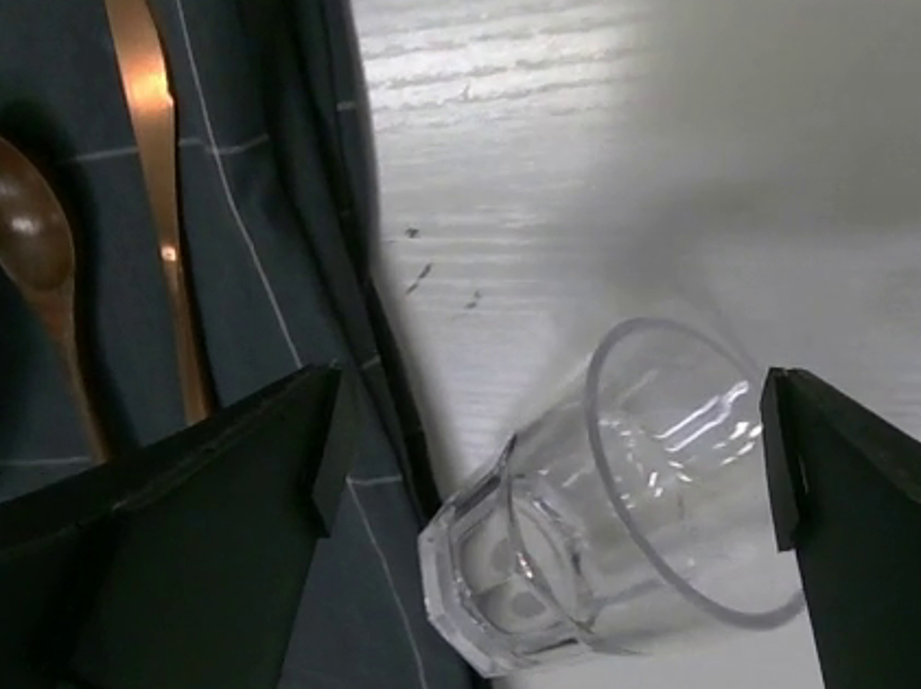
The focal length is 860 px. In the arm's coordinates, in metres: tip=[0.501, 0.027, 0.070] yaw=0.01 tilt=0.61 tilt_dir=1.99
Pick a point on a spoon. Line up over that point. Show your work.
Spoon: pixel (20, 226)
Spot straight below the gripper: (623, 294)
Offset right in the image ≈ -0.156 m
Offset up in the image ≈ 0.009 m
Image right, in the arm's axes = (cos(yaw), sin(yaw)) = (cos(0.01), sin(0.01)) = (1.000, 0.010)
Image up, in the arm's axes = (-sin(yaw), cos(yaw)) = (-0.010, 1.000)
Move = offset right × image right + offset up × image up = -0.156 × (1.000, 0.010) + 0.009 × (-0.010, 1.000) = (-0.156, 0.007) m
New position = tip + move = (0.501, 0.027) + (-0.156, 0.007) = (0.345, 0.034) m
Length of the move = √((-0.156)² + 0.007²) = 0.156 m
Lined up to begin with (within 0.02 m)? 0.156 ≥ 0.02, so no
